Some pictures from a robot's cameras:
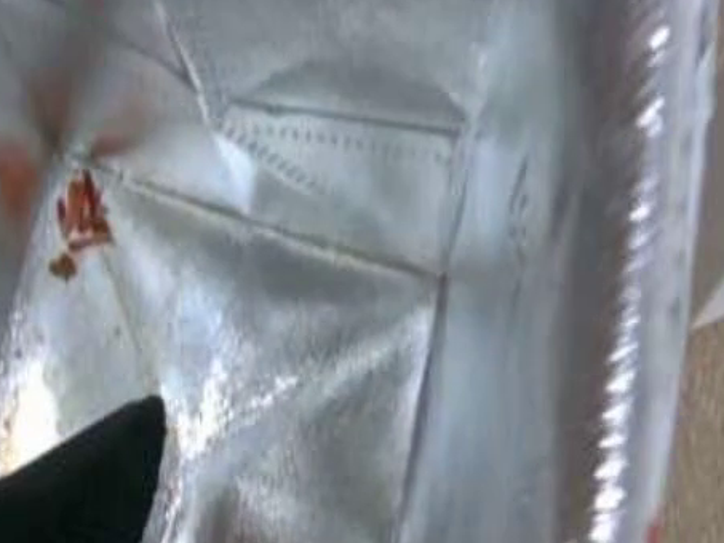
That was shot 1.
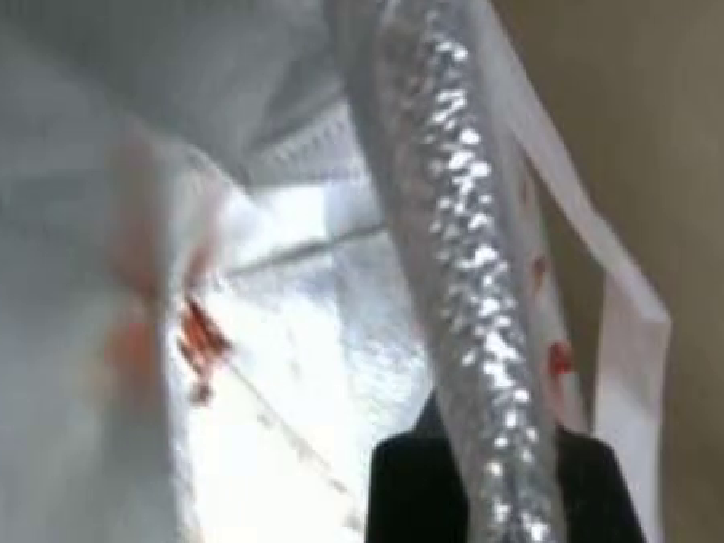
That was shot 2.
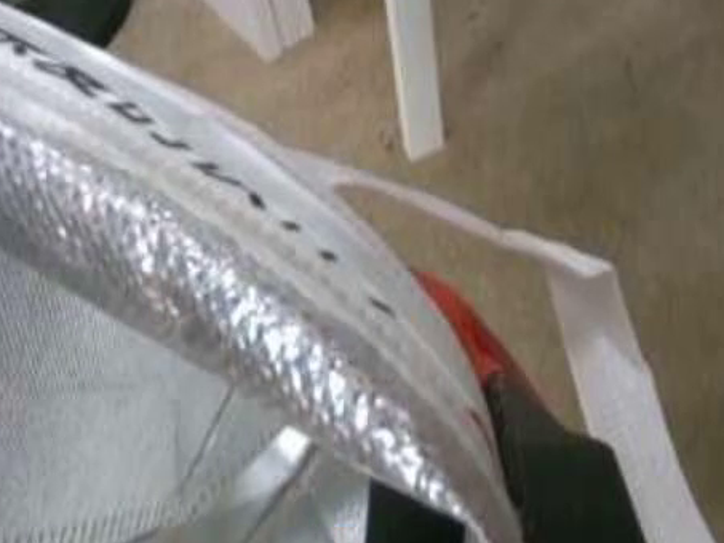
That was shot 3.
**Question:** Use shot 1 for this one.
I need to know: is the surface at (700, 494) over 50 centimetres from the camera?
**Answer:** no

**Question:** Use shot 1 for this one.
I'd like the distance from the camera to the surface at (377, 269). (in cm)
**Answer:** approx. 34.4 centimetres

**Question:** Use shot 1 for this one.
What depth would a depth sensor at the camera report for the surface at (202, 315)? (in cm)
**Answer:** approx. 33.7 centimetres

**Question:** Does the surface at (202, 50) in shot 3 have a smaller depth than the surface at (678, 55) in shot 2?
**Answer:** no

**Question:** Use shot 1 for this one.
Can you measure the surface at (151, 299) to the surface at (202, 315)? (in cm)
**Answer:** approx. 2.2 centimetres

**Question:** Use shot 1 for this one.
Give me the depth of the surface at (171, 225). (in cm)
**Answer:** approx. 34.7 centimetres

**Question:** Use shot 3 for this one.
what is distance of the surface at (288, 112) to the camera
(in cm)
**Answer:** approx. 112.4 centimetres

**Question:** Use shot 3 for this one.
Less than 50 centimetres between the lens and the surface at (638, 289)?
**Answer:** no

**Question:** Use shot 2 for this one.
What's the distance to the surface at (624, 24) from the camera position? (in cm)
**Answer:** approx. 53.6 centimetres

